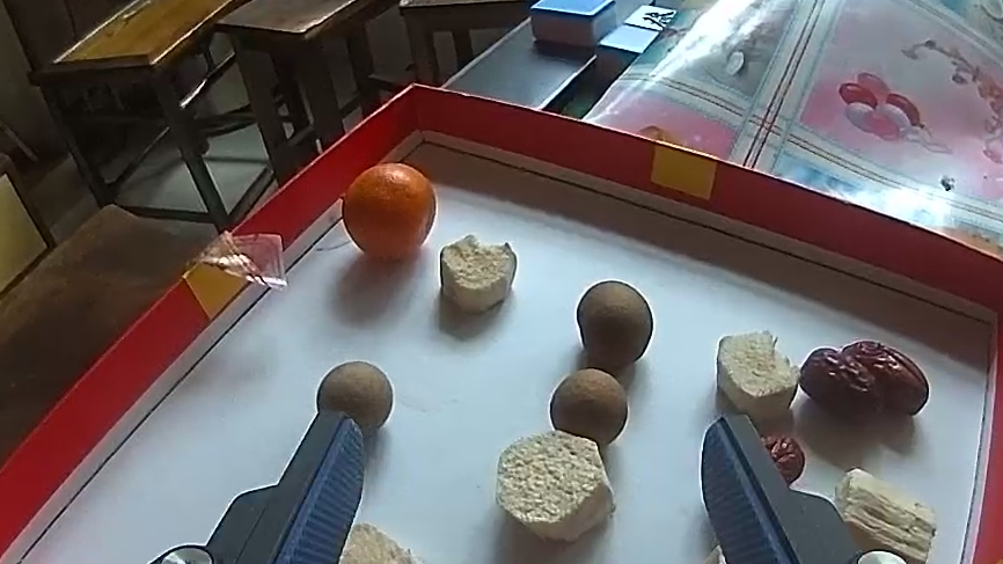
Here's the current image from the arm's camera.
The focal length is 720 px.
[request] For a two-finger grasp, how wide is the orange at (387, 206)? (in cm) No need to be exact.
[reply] approximately 3cm
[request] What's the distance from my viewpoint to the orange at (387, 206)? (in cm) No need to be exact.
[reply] approximately 25cm
